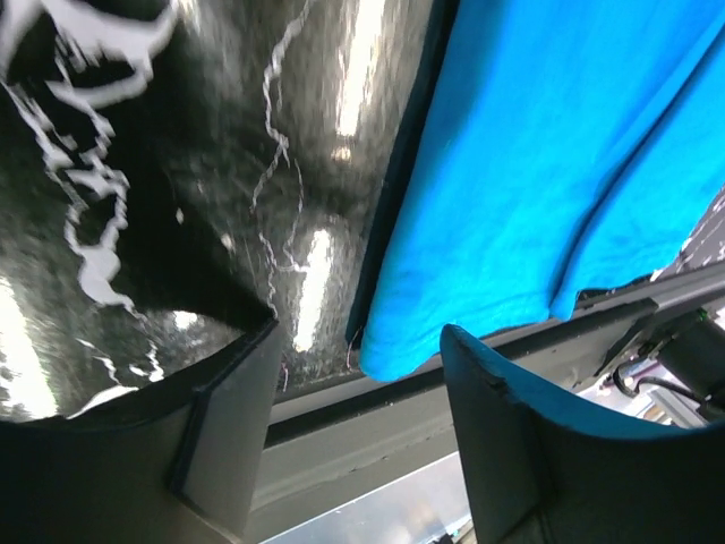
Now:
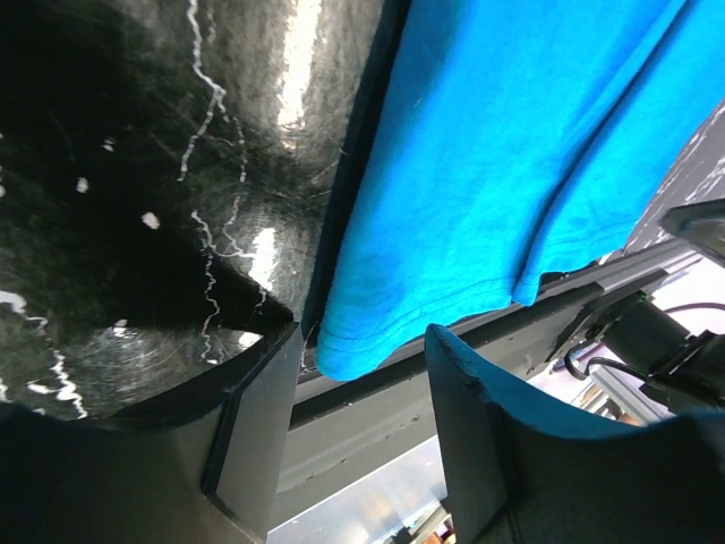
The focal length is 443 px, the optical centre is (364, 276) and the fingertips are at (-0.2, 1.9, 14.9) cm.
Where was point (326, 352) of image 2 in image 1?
[368, 354]
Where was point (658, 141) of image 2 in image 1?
[704, 161]
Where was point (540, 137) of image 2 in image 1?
[573, 164]
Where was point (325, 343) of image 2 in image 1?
[367, 347]
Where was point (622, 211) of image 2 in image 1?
[669, 229]
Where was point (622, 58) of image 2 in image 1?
[653, 90]
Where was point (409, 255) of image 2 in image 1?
[444, 271]
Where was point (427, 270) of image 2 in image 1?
[462, 284]
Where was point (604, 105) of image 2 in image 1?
[638, 132]
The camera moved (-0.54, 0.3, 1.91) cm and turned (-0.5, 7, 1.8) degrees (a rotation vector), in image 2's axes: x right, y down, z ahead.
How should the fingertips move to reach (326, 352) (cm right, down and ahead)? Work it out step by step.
Same point in image 1: (368, 354)
Lens distortion: small
Corrected for the turn = (368, 354) rotated by (0.5, -7, -1.8) degrees = (316, 351)
Parallax in x = 316 - 326 = -10 px
Pixels from centre = 316 - 364 = -48 px
Depth = (focal length × move right - pixels from centre × move ahead) / parallax = (443 × (-0.54) - (-48) × 1.91) / (-10) = (-239.22 - (-91.68)) / (-10) = -147.54 / (-10) = 14.8 cm
Right of the camera = (x - centre x) × depth / focal length = (326 - 364) × 14.8 / 443 = -1.3 cm
Down from the camera = (y - centre y) × depth / focal length = (352 - 276) × 14.8 / 443 = 2.5 cm
From the fingertips = (right, down, depth) - fingertips = (-1.3, 2.5, 14.8) - (-0.2, 1.9, 14.9) = (-1.1, 0.6, -0.1) cm
Between the fingers? yes
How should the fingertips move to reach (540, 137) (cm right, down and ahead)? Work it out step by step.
Same point in image 1: (573, 164)
Lens distortion: small
Corrected for the turn = (573, 164) rotated by (0.5, -7, -1.8) degrees = (507, 160)
Parallax in x = 507 - 540 = -33 px
Pixels from centre = 507 - 364 = 143 px
Depth = (focal length × move right - pixels from centre × move ahead) / parallax = (443 × (-0.54) - 143 × 1.91) / (-33) = (-239.22 - 273.13) / (-33) = -512.35 / (-33) = 15.5 cm
Right of the camera = (x - centre x) × depth / focal length = (540 - 364) × 15.5 / 443 = 6.2 cm
Down from the camera = (y - centre y) × depth / focal length = (137 - 276) × 15.5 / 443 = -4.9 cm
From the fingertips = (right, down, depth) - fingertips = (6.2, -4.9, 15.5) - (-0.2, 1.9, 14.9) = (6.4, -6.8, 0.6) cm
Between the fingers? no
